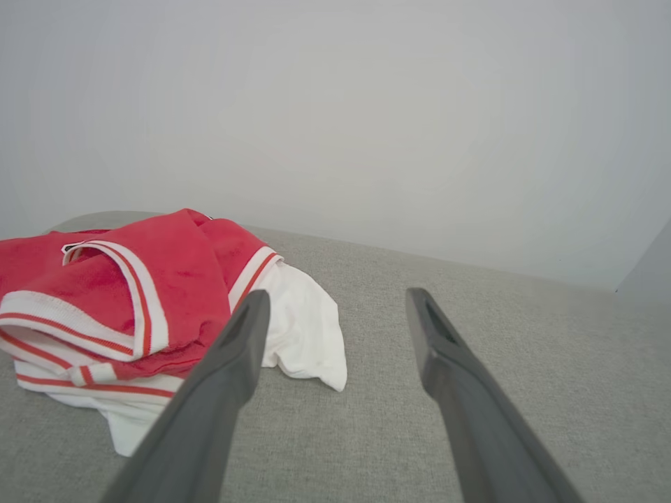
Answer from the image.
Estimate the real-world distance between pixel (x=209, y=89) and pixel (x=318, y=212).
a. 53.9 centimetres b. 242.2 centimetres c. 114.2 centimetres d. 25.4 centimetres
d
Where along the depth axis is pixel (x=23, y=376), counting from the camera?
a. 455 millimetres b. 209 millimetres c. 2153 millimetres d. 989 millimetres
b
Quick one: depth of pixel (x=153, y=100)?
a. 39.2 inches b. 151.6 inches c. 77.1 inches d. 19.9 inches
d
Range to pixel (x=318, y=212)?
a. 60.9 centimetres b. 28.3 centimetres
a
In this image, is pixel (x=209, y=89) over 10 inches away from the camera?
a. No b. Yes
b
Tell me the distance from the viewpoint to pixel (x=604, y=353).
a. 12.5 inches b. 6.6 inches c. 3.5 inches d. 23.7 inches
a
